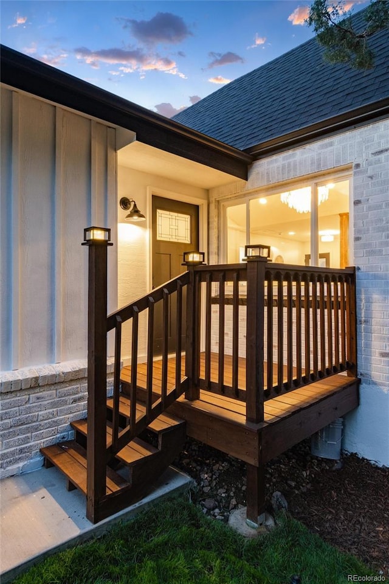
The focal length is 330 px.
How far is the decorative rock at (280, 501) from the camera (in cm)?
247.5
